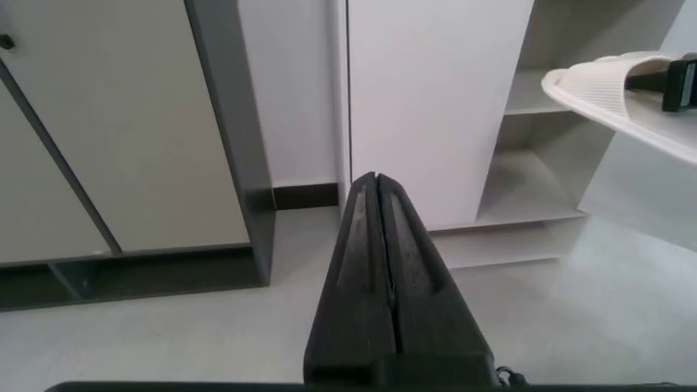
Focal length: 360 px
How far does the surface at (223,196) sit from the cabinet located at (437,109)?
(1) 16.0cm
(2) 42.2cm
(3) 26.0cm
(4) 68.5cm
2
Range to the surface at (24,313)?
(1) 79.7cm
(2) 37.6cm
1
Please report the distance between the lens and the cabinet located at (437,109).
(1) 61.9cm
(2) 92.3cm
1
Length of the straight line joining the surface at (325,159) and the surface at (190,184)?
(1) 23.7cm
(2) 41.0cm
2
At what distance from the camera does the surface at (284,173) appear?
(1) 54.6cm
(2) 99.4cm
2
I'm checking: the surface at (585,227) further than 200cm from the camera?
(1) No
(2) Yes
1
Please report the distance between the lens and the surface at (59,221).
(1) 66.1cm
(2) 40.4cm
1
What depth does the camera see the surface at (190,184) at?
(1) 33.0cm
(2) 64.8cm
2
